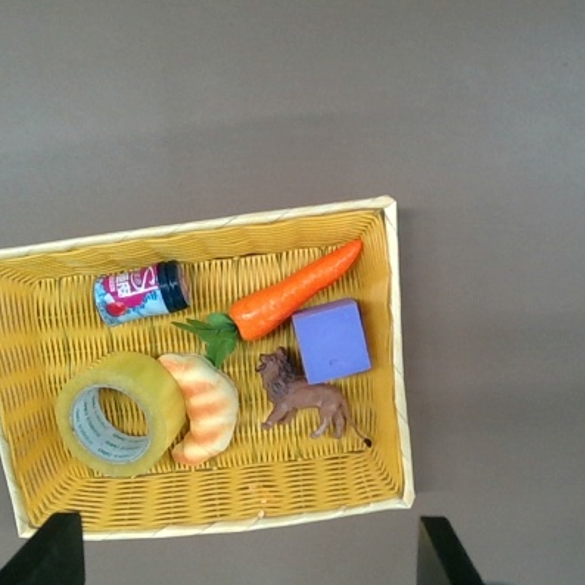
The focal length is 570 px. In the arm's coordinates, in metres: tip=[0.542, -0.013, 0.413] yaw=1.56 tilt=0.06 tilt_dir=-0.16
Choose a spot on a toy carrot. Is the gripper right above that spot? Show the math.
Toy carrot: pixel (258, 313)
Spot straight below the gripper: (281, 317)
Error right in the image ≈ -0.021 m
Error up in the image ≈ 0.006 m
Image right, in the arm's axes = (cos(yaw), sin(yaw)) = (cos(1.56), sin(1.56)) = (0.011, 1.000)
Image up, in the arm's axes = (-sin(yaw), cos(yaw)) = (-1.000, 0.011)
Move = error right · image right + error up · image up = -0.021 · (0.011, 1.000) + 0.006 · (-1.000, 0.011) = (-0.006, -0.021) m
Goal = tip + move = (0.542, -0.013) + (-0.006, -0.021) = (0.536, -0.034) m
Distance to move = √((-0.006)² + (-0.021)²) = 0.022 m
Lined up (within 0.02 m)? 0.022 ≥ 0.02, so no
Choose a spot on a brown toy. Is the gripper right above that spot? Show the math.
Brown toy: pixel (288, 389)
Spot straight below the gripper: (281, 317)
Error right in the image ≈ 0.005 m
Error up in the image ≈ -0.071 m
Image right, in the arm's axes = (cos(yaw), sin(yaw)) = (cos(1.56), sin(1.56)) = (0.011, 1.000)
Image up, in the arm's axes = (-sin(yaw), cos(yaw)) = (-1.000, 0.011)
Move = error right · image right + error up · image up = 0.005 · (0.011, 1.000) + (-0.071) · (-1.000, 0.011) = (0.071, 0.004) m
Goal = tip + move = (0.542, -0.013) + (0.071, 0.004) = (0.613, -0.009) m
Distance to move = √(0.071² + 0.004²) = 0.071 m
Lined up (within 0.02 m)? 0.071 ≥ 0.02, so no
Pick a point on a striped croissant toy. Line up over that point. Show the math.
Striped croissant toy: pixel (209, 392)
Spot straight below the gripper: (281, 317)
Error right in the image ≈ -0.069 m
Error up in the image ≈ -0.072 m
Image right, in the arm's axes = (cos(yaw), sin(yaw)) = (cos(1.56), sin(1.56)) = (0.011, 1.000)
Image up, in the arm's axes = (-sin(yaw), cos(yaw)) = (-1.000, 0.011)
Move = error right · image right + error up · image up = -0.069 · (0.011, 1.000) + (-0.072) · (-1.000, 0.011) = (0.071, -0.070) m
Goal = tip + move = (0.542, -0.013) + (0.071, -0.070) = (0.613, -0.083) m
Distance to move = √(0.071² + (-0.070)²) = 0.100 m
Lined up before the move (within 0.02 m)? 0.100 ≥ 0.02, so no
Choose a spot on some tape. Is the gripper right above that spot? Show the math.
Tape: pixel (95, 441)
Spot straight below the gripper: (281, 317)
Error right in the image ≈ -0.184 m
Error up in the image ≈ -0.120 m
Image right, in the arm's axes = (cos(yaw), sin(yaw)) = (cos(1.56), sin(1.56)) = (0.011, 1.000)
Image up, in the arm's axes = (-sin(yaw), cos(yaw)) = (-1.000, 0.011)
Move = error right · image right + error up · image up = -0.184 · (0.011, 1.000) + (-0.120) · (-1.000, 0.011) = (0.118, -0.185) m
Goal = tip + move = (0.542, -0.013) + (0.118, -0.185) = (0.660, -0.198) m
Distance to move = √(0.118² + (-0.185)²) = 0.219 m
Lined up (within 0.02 m)? 0.219 ≥ 0.02, so no
